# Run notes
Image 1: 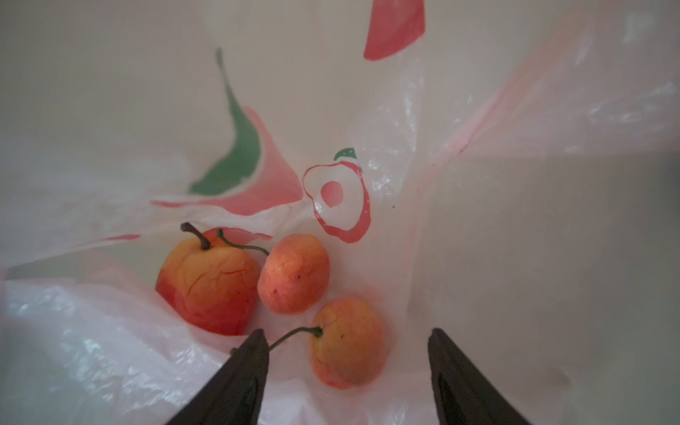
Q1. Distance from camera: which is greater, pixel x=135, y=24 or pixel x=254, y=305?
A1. pixel x=135, y=24

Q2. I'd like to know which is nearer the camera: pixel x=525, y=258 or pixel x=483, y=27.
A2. pixel x=525, y=258

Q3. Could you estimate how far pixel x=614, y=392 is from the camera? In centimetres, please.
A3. 10.6

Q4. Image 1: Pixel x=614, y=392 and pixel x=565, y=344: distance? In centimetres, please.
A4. 2.3

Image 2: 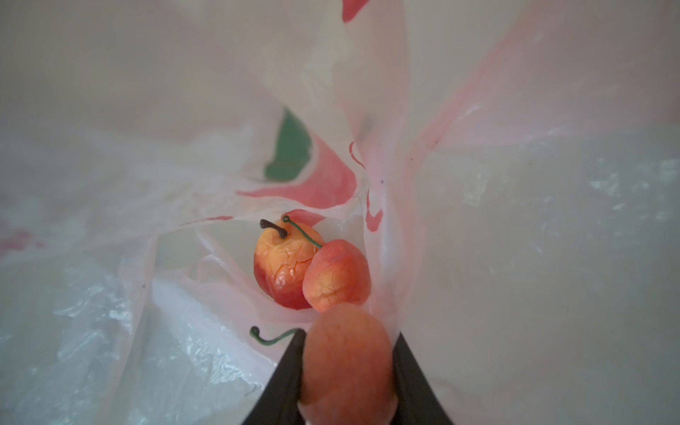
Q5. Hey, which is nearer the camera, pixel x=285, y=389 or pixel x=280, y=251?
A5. pixel x=285, y=389

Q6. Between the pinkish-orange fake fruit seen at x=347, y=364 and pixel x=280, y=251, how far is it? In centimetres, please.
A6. 11.3

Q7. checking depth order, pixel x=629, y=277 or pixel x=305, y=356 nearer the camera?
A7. pixel x=305, y=356

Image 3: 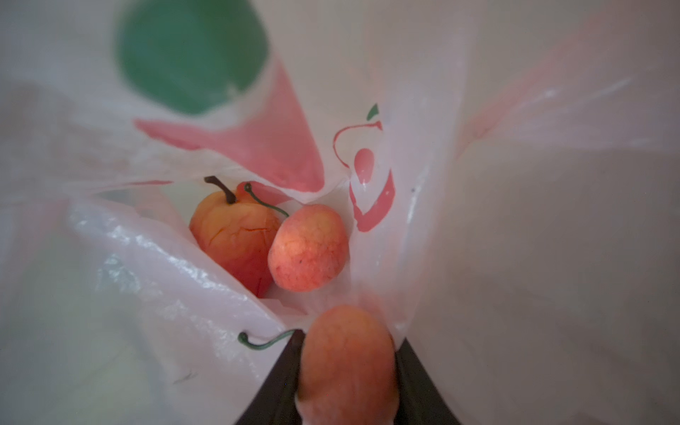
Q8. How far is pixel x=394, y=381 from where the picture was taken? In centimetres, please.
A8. 7.7

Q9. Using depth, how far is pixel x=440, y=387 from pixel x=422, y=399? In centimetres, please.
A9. 10.4

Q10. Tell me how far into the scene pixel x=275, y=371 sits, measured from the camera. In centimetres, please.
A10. 7.0

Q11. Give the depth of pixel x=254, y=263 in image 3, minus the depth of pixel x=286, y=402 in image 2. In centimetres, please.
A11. 10.7

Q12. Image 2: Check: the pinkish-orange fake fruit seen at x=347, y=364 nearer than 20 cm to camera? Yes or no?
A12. Yes

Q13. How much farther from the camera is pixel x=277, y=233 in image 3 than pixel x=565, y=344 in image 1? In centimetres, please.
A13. 5.1

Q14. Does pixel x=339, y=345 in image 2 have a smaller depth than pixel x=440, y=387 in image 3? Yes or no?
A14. Yes

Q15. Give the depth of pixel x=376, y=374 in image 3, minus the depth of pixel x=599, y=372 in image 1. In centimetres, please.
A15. -3.1

